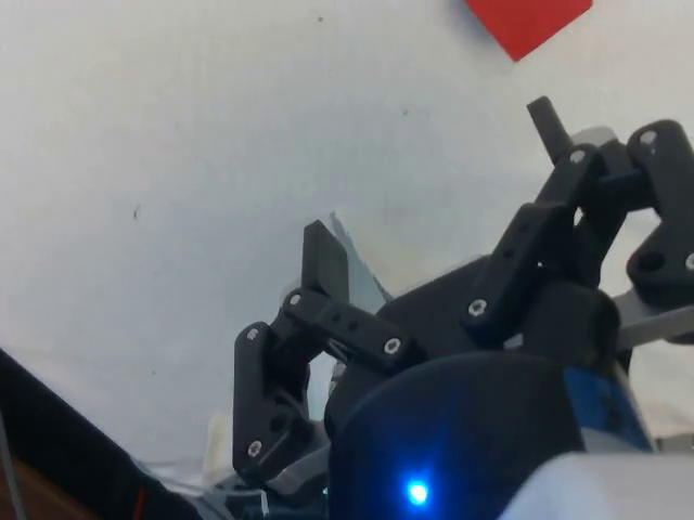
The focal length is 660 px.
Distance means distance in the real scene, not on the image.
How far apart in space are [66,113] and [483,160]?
0.291 metres

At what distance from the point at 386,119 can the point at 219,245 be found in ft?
0.584

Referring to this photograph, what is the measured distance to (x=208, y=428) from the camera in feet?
2.403

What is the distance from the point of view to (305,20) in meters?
0.404

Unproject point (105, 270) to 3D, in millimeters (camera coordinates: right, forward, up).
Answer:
(-207, 563, 1)

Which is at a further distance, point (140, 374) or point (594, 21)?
point (140, 374)

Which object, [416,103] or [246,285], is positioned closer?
[416,103]

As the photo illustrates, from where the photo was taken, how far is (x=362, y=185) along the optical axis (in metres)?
0.489

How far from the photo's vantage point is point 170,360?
0.647 m

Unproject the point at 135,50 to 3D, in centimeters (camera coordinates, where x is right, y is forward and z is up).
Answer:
(-13.6, 42.2, 14.0)

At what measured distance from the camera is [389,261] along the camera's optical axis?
21.05 inches

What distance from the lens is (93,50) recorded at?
423 millimetres

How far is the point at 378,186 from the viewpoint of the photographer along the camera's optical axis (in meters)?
0.489

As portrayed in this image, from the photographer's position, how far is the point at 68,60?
42.8cm

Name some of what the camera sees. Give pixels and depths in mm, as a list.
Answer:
- red cube (528, 22): 351 mm

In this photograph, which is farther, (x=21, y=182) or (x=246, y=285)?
(x=246, y=285)

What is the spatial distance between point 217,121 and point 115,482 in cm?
82.3

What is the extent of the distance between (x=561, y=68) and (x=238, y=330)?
356mm
